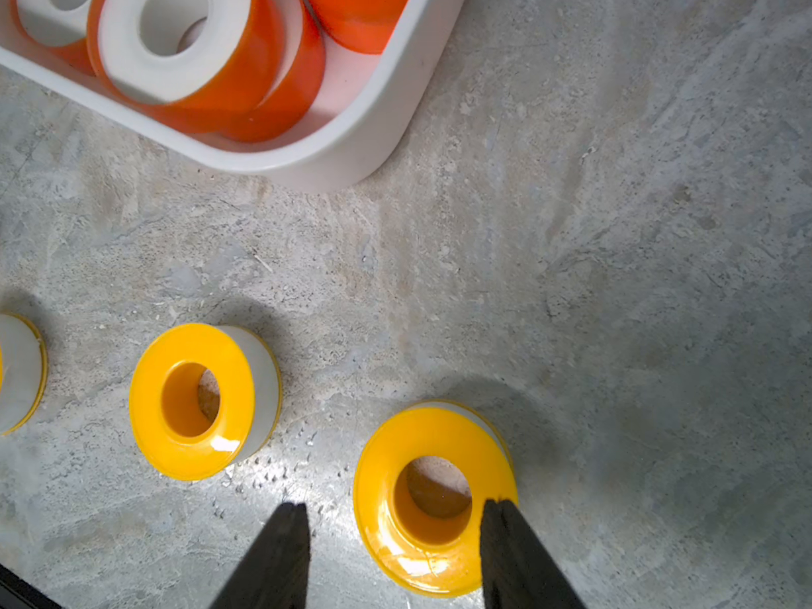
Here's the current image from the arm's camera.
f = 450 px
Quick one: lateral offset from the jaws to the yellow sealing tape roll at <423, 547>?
right 12 mm
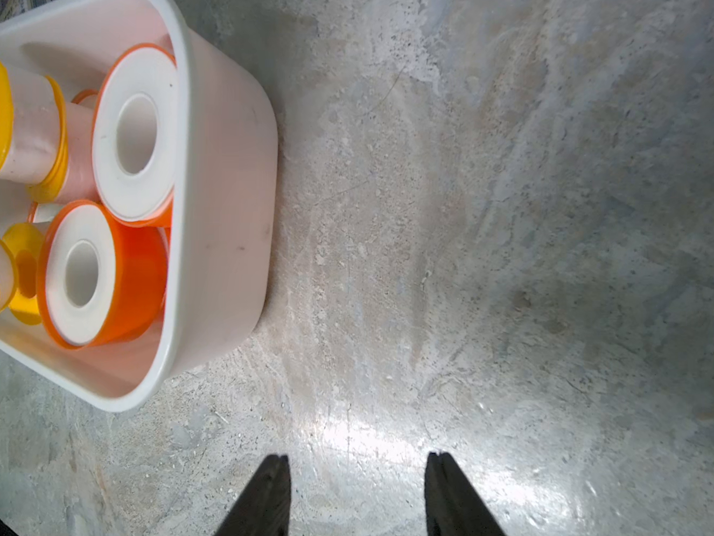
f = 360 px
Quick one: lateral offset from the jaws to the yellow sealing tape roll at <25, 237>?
left 194 mm
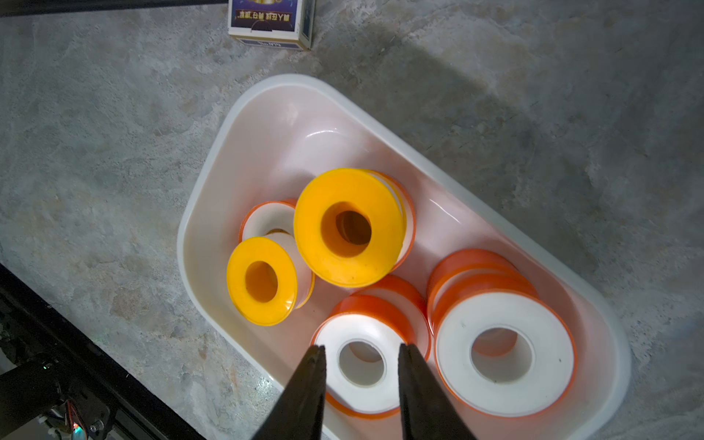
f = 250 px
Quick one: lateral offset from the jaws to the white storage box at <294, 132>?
left 49 mm
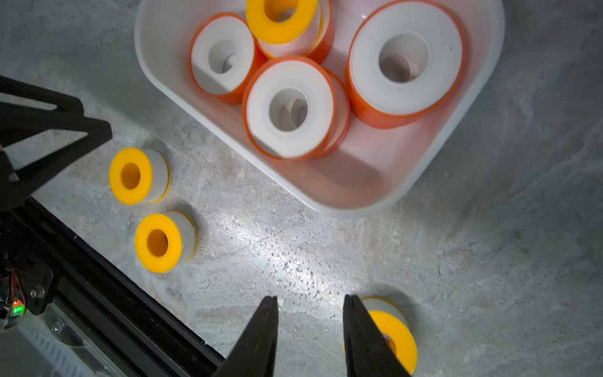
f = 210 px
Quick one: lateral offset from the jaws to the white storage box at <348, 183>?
right 39 mm
